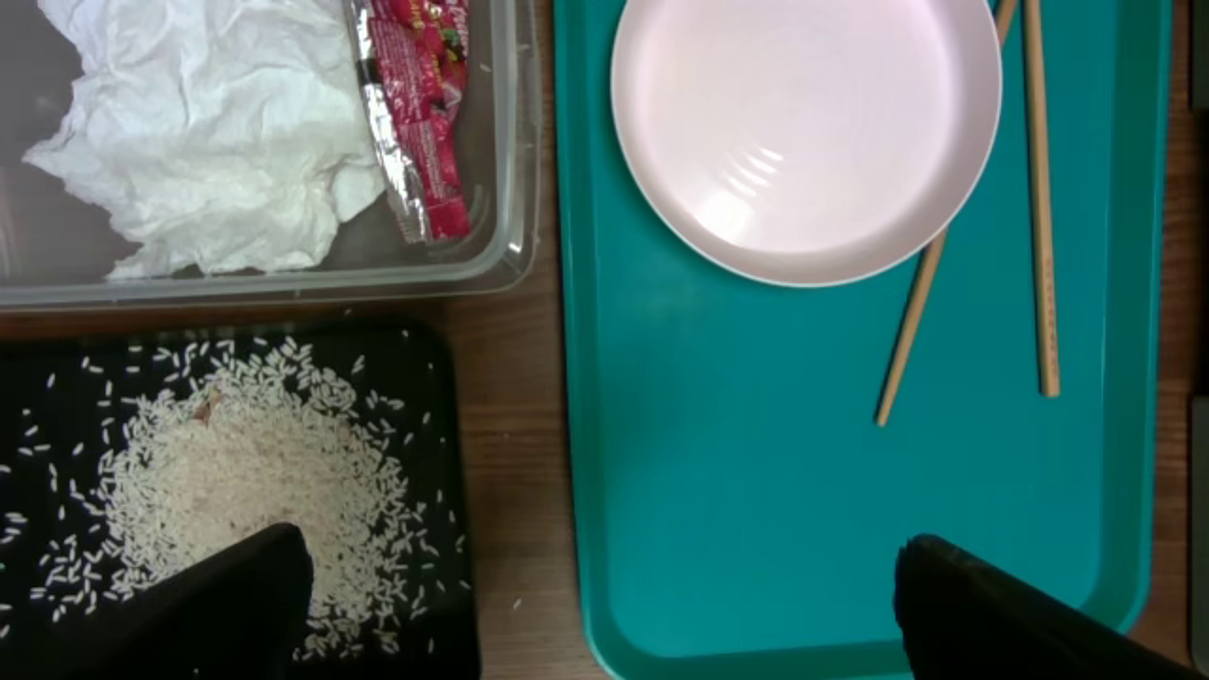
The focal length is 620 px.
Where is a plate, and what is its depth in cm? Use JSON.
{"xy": [807, 106], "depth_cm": 30.1}
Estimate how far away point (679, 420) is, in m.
0.314
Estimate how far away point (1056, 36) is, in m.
0.310
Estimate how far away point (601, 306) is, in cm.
30.6
